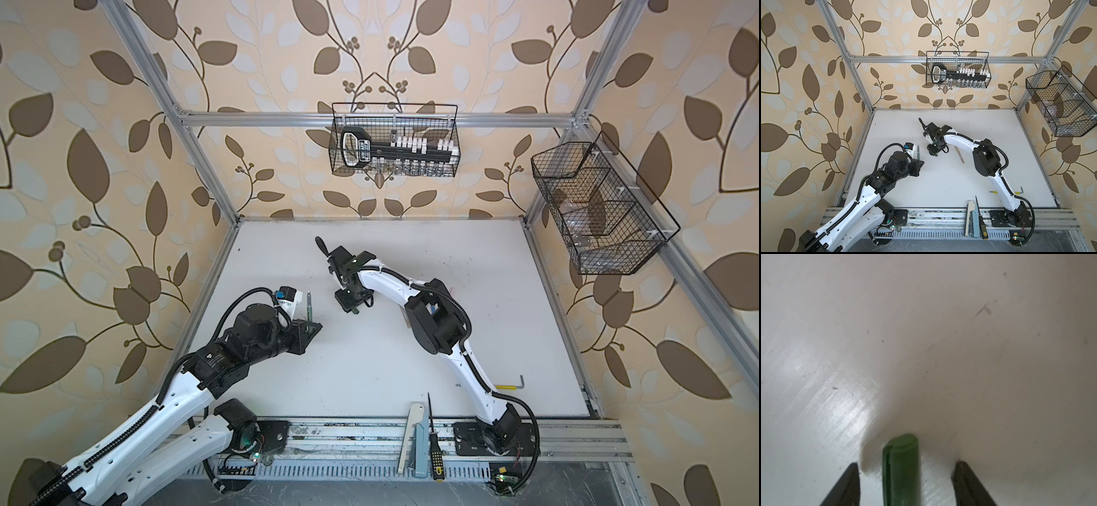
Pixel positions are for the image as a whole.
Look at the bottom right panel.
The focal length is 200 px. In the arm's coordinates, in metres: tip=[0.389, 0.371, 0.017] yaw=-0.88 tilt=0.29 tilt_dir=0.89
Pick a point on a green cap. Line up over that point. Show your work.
Green cap: at (902, 490)
Spot straight below the gripper: (905, 474)
Gap right in the picture ~ -0.001 m
Gap up in the picture ~ -0.004 m
Picture right, in the arm's axes = (cos(yaw), sin(yaw)) = (cos(-0.88), sin(-0.88)) = (0.637, -0.771)
Picture up, in the arm's axes = (-sin(yaw), cos(yaw)) = (0.771, 0.637)
Move = gap right * picture right + gap up * picture up = -0.001 * (0.637, -0.771) + (-0.004) * (0.771, 0.637) = (-0.004, -0.002) m
Goal = tip + move = (0.389, 0.371) + (-0.004, -0.002) = (0.385, 0.369) m
Distance to move = sqrt((-0.004)**2 + (-0.002)**2) = 0.004 m
Lined up to begin with (within 0.02 m)? 0.004 < 0.02, so yes
